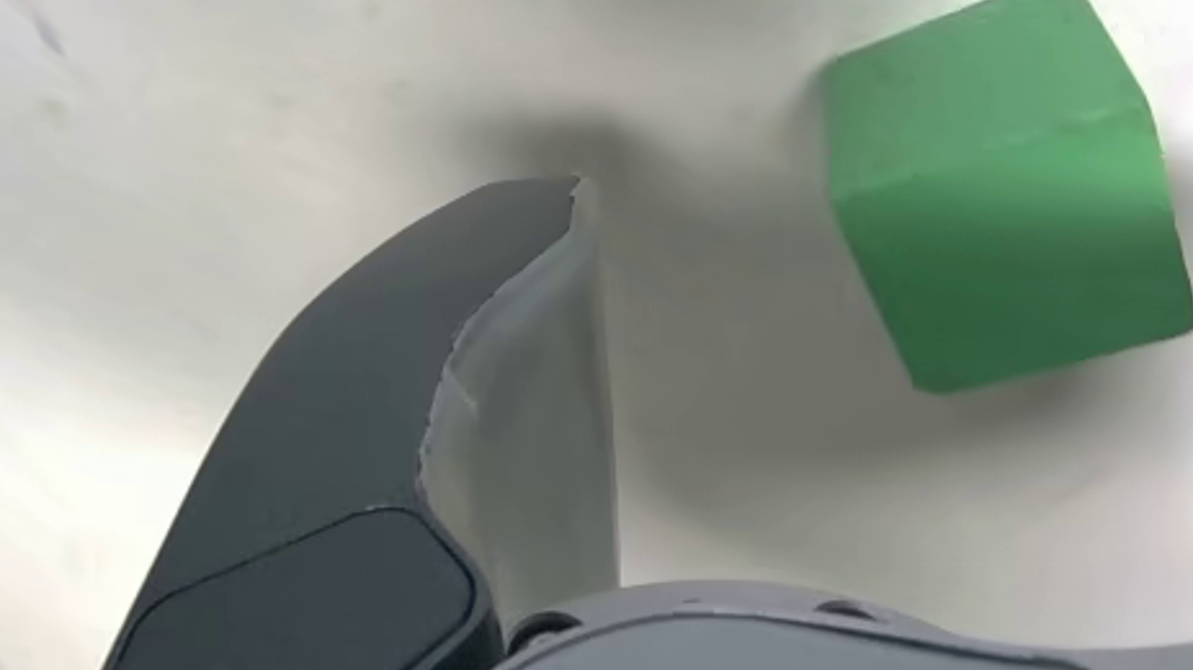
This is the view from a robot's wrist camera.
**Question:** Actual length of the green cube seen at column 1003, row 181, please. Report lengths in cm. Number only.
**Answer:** 5.4

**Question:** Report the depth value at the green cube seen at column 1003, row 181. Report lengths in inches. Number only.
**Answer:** 4.9

